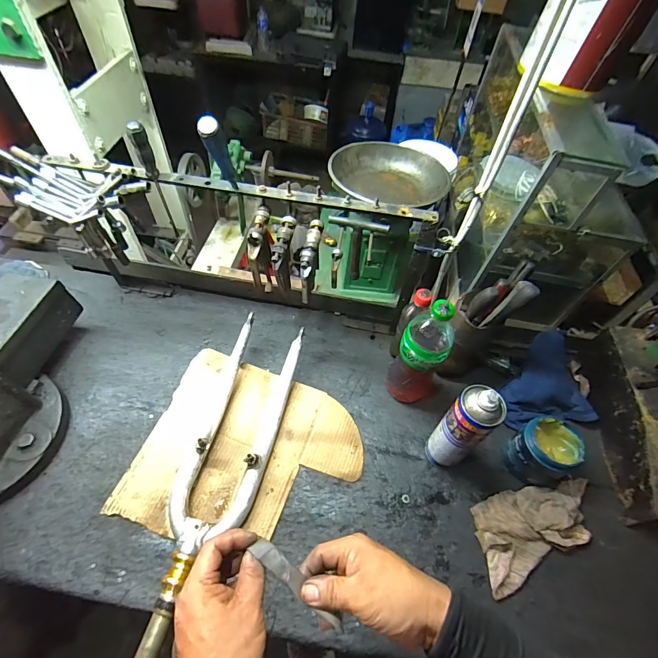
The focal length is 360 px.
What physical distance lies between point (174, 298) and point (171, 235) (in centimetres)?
55.3

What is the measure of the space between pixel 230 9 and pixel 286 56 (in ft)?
1.156

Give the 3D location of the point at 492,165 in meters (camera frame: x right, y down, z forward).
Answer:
(0.214, -0.215, 0.479)

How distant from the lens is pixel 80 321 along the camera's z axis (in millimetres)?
796

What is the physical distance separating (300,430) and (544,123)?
2.167ft

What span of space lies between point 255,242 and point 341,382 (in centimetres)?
33.3

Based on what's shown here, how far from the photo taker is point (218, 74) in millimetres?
2314

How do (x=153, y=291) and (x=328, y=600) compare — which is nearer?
(x=328, y=600)

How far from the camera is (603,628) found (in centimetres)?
53.9

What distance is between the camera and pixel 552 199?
64.6cm

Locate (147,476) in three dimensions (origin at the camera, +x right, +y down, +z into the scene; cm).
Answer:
(-30.9, 25.2, 62.0)

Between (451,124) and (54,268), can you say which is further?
(451,124)

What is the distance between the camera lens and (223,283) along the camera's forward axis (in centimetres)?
84.6

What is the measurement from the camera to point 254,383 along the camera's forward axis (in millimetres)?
723

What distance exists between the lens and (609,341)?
0.719 m

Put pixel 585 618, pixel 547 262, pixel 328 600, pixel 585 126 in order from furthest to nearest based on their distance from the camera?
pixel 547 262
pixel 585 126
pixel 585 618
pixel 328 600

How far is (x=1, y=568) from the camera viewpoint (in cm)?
53.8

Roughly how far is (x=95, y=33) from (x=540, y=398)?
1257 mm

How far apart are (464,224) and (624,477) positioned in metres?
0.521

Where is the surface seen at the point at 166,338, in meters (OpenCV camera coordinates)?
(-0.355, 0.020, 0.795)

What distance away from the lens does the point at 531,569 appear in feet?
1.871

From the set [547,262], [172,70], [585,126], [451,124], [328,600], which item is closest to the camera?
[328,600]
